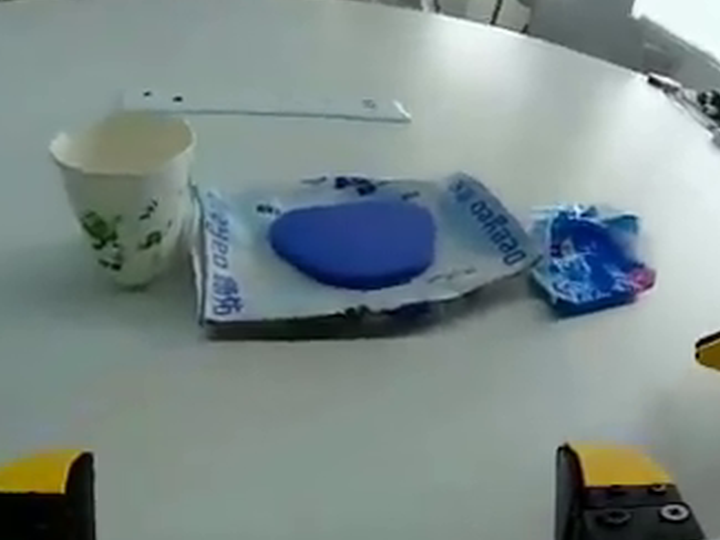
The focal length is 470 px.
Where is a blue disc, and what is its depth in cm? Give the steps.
Pixel: (366, 244)
Endpoints: (271, 244), (433, 244)
Size in the image = 433 − 271 = 162 px
Physical size ≈ 10.1 cm
Depth = focal length × physical size ÷ size in the image = 470 × 10.1 ÷ 162 = 29.3 cm
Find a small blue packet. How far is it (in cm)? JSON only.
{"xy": [588, 275], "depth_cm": 30.8}
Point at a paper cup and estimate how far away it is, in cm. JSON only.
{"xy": [125, 189], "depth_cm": 19.8}
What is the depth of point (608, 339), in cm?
27.5
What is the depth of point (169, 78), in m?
0.464
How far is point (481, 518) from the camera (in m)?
0.178
